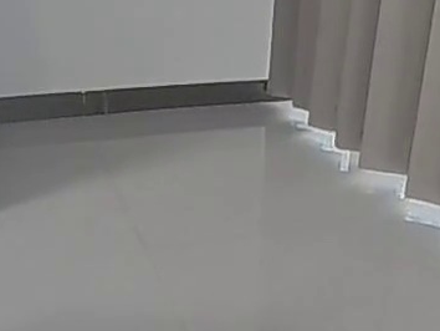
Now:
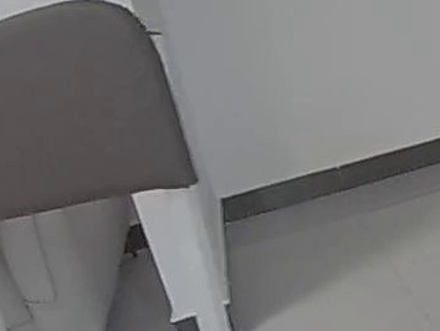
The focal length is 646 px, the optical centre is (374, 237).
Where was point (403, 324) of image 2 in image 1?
[114, 234]
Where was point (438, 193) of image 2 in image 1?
[172, 132]
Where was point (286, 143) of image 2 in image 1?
[38, 59]
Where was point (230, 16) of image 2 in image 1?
out of view
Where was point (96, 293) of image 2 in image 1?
out of view
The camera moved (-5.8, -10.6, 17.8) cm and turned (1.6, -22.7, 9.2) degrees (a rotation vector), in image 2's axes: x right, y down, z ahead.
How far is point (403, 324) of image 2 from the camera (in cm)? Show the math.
Same point in image 1: (114, 234)
Lens distortion: too large to triangulate
Depth by eye ≈ 144.3 cm
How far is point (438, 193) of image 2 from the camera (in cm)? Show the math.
Same point in image 1: (172, 132)
Lens distortion: too large to triangulate
Depth by eye ≈ 206.9 cm
